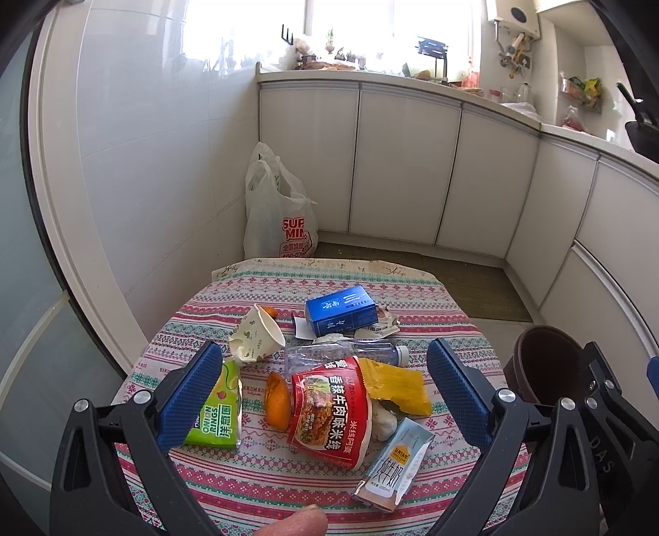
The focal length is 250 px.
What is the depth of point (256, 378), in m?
0.335
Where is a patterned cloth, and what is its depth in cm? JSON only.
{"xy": [255, 474], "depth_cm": 22.1}
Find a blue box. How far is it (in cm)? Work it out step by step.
Position in the image: (342, 309)
Edge pixels: (306, 321), (375, 302)
Apparent span = sqrt((375 - 306)^2 + (321 - 302)^2) = 72 px
Physical span ≈ 11.4 cm
Distance = focal length * physical span / apparent span = 250 * 11.4 / 72 = 39.6 cm
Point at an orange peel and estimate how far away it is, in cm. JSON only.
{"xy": [277, 402], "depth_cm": 28.8}
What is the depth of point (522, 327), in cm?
76.3
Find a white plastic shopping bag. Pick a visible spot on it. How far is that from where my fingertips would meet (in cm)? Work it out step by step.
Where the fingertips would meet: at (324, 339), depth ≈ 13.1 cm
White plastic shopping bag: at (276, 210), depth ≈ 86.1 cm
Ahead = object depth - fingertip depth = 86.1 - 13.1 = 73.0 cm
Right of the fingertips ≈ -16.9 cm
Down from the fingertips ≈ -25.4 cm
Straight-line distance = sqrt(ahead^2 + right^2 + down^2) = sqrt(73.0^2 + (-16.9)^2 + (-25.4)^2) = 79.1 cm
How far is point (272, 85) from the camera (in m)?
0.777
